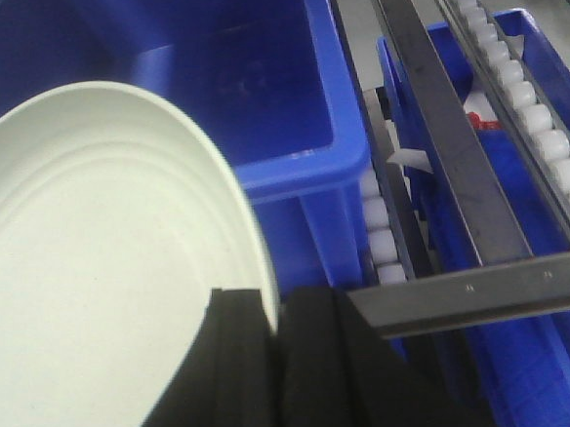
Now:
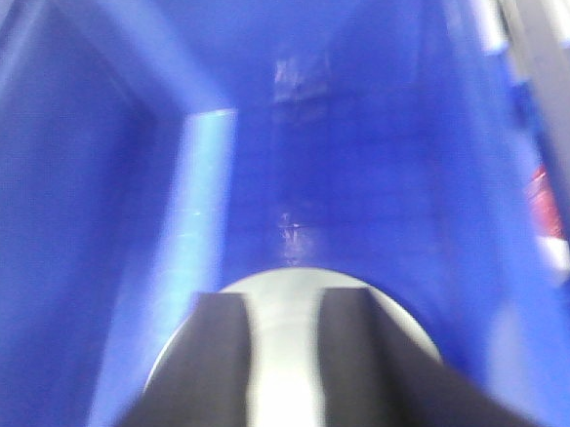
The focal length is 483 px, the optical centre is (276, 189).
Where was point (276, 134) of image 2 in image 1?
[205, 52]
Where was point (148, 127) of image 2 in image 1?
[106, 58]
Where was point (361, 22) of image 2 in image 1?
out of view
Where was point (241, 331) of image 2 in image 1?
on the gripper
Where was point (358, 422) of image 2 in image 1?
on the gripper
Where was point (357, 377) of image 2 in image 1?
on the gripper
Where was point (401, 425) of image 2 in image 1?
on the gripper
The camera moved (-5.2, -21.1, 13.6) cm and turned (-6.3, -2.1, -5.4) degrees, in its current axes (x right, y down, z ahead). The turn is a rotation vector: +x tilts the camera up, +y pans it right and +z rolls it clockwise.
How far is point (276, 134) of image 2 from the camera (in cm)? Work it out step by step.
Match in image 1: (205, 52)
Lens distortion: small
Without the rotation = (205, 52) rotated by (6.3, 2.1, 5.4) degrees = (237, -12)
Parallax in y = -12 - 134 = -146 px
Pixels from centre = -12 - 189 = -201 px
Depth = (focal length * move down - pixels from centre * move ahead) / parallax = (483 * (-21.1) - (-201) * 13.6) / (-146) = (-10191.3 - (-2733.6)) / (-146) = -7457.7 / (-146) = 51.1 cm
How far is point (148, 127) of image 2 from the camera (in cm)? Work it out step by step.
Match in image 1: (106, 58)
Lens distortion: small
Without the rotation = (106, 58) rotated by (6.3, 2.1, 5.4) degrees = (135, -14)
Parallax in y = -14 - 127 = -141 px
Pixels from centre = -14 - 189 = -203 px
Depth = (focal length * move down - pixels from centre * move ahead) / parallax = (483 * (-21.1) - (-203) * 13.6) / (-141) = (-10191.3 - (-2760.8)) / (-141) = -7430.5 / (-141) = 52.7 cm
